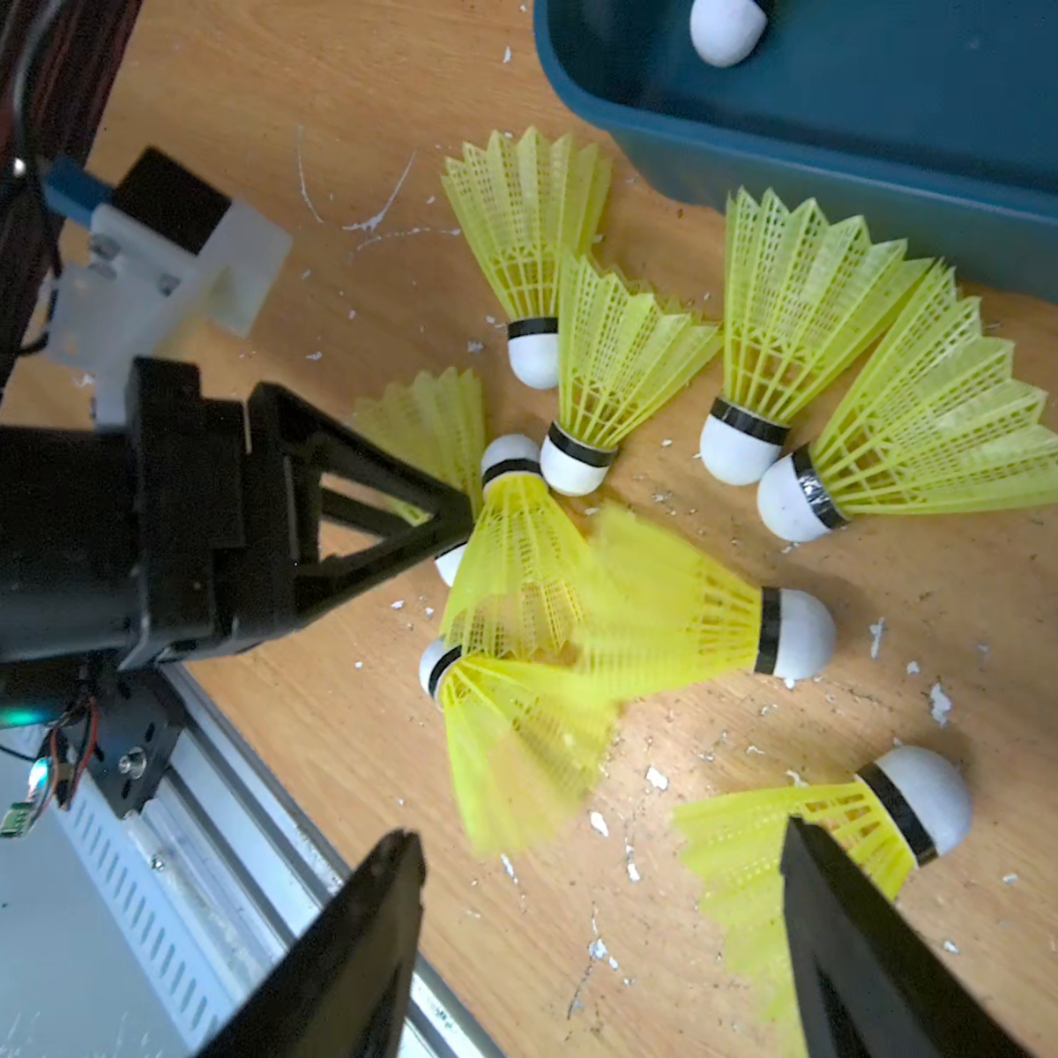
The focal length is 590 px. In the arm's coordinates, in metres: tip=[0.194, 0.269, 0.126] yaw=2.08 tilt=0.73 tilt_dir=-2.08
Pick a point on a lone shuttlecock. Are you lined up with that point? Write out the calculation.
Lone shuttlecock: pixel (911, 805)
Spot straight below the gripper: (732, 734)
Error right in the picture ≈ 0.052 m
Error up in the picture ≈ -0.010 m
Picture right, in the arm's axes = (cos(yaw), sin(yaw)) = (cos(2.08), sin(2.08)) = (-0.487, 0.873)
Picture up, in the arm's axes = (-sin(yaw), cos(yaw)) = (-0.873, -0.487)
Move = error right × picture right + error up × picture up = 0.052 × (-0.487, 0.873) + (-0.010) × (-0.873, -0.487) = (-0.017, 0.050) m
Target = tip + move = (0.194, 0.269) + (-0.017, 0.050) = (0.177, 0.319) m
Length of the move = √((-0.017)² + 0.050²) = 0.053 m
Lined up (within 0.02 m)? 0.053 ≥ 0.02, so no
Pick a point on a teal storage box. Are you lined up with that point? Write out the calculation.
Teal storage box: pixel (1013, 212)
Spot straight below the gripper: (732, 734)
Error right in the picture ≈ 0.077 m
Error up in the picture ≈ 0.123 m
Picture right, in the arm's axes = (cos(yaw), sin(yaw)) = (cos(2.08), sin(2.08)) = (-0.487, 0.873)
Picture up, in the arm's axes = (-sin(yaw), cos(yaw)) = (-0.873, -0.487)
Move = error right × picture right + error up × picture up = 0.077 × (-0.487, 0.873) + 0.123 × (-0.873, -0.487) = (-0.145, 0.007) m
Target = tip + move = (0.194, 0.269) + (-0.145, 0.007) = (0.049, 0.276) m
Length of the move = √((-0.145)² + 0.007²) = 0.145 m
Lined up (within 0.02 m)? 0.145 ≥ 0.02, so no
